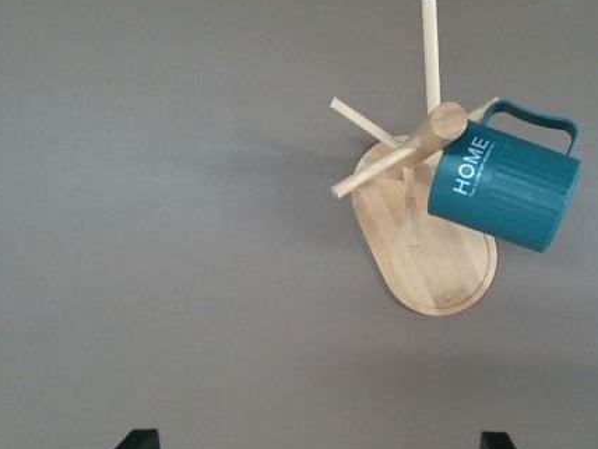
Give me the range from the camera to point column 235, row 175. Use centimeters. 64.6
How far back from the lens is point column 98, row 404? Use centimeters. 65.0
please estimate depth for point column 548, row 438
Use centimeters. 62.5
